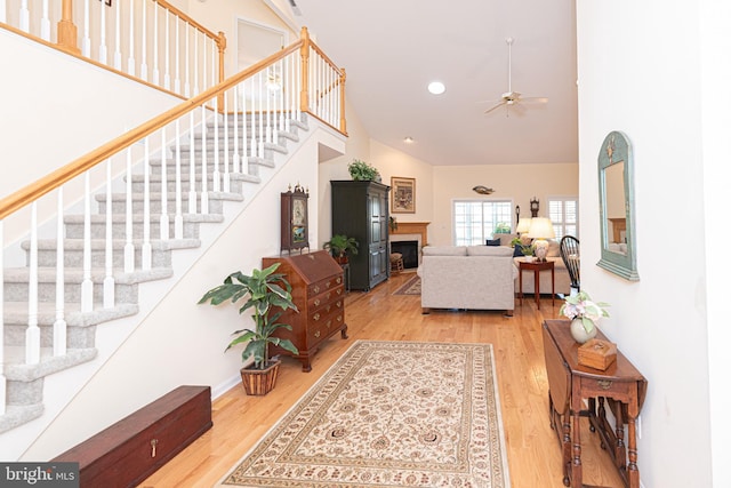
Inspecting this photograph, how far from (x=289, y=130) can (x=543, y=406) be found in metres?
3.16

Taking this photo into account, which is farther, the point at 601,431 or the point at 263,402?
the point at 263,402

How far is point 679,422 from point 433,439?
1250mm

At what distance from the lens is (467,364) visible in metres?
3.67

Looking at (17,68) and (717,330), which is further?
(17,68)

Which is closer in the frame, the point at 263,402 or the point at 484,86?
the point at 263,402

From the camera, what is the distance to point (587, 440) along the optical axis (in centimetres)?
242

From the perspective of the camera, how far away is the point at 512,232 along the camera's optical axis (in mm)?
10703

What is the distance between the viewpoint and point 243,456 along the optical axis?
7.38 ft

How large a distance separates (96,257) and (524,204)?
9.87 meters

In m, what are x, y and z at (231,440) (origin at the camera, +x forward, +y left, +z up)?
(2.43, 0.76, -1.11)

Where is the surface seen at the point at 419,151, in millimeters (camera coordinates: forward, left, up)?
(10008, -1265, 2157)

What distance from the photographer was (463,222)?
11062 mm

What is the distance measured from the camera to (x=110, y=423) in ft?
7.00

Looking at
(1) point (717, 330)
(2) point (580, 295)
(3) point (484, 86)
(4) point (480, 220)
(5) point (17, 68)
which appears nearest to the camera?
(1) point (717, 330)

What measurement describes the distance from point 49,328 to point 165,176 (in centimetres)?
101

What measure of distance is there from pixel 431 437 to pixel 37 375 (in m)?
1.92

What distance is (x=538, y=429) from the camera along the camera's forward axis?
8.25 feet

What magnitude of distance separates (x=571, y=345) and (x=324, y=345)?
105 inches

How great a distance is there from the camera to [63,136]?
2.88 metres

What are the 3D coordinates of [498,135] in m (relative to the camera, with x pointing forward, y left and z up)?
(8.79, -2.72, 2.22)

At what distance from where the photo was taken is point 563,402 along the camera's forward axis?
1936 mm

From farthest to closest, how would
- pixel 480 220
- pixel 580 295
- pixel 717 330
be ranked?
pixel 480 220 → pixel 580 295 → pixel 717 330
